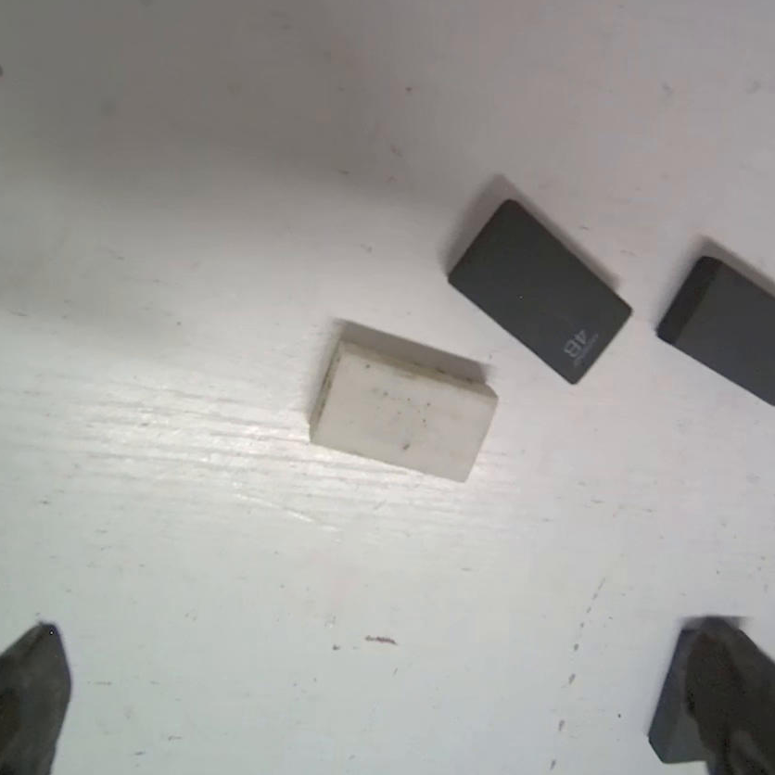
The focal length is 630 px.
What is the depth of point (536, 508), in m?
0.187
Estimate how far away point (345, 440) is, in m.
0.159
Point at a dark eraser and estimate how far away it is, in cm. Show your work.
Pixel: (523, 279)
Edges: (477, 237), (605, 346)
Span in pixels = sqrt((605 - 477)**2 + (346 - 237)**2) = 168 px
Physical span ~ 4.5 cm
Depth = focal length * physical span / span in pixels = 630 * 4.5 / 168 = 16.9 cm
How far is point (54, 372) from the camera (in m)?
0.148
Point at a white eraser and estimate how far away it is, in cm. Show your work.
Pixel: (405, 414)
Edges: (322, 389), (482, 441)
Span in pixels = sqrt((482 - 322)**2 + (441 - 389)**2) = 168 px
Physical span ~ 4.5 cm
Depth = focal length * physical span / span in pixels = 630 * 4.5 / 168 = 16.9 cm
